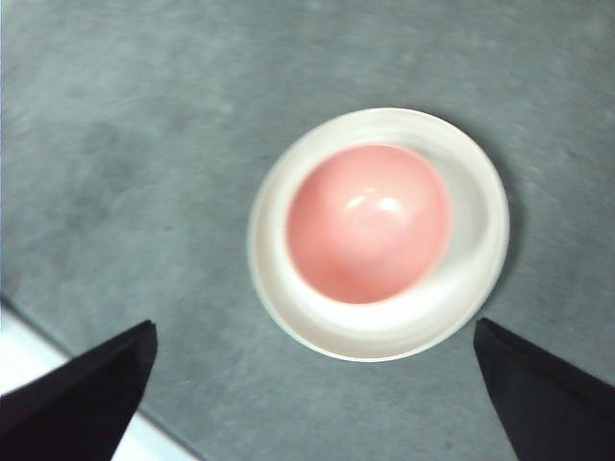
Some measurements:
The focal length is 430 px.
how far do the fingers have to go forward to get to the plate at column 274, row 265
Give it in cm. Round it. The plate at column 274, row 265 is 23 centimeters ahead.
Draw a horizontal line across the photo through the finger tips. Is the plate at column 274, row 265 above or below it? The plate at column 274, row 265 appears above the finger tips in the photo.
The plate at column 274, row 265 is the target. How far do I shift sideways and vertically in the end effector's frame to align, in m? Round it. The gripper should go 0.04 meters to the left and 0.09 meters down.
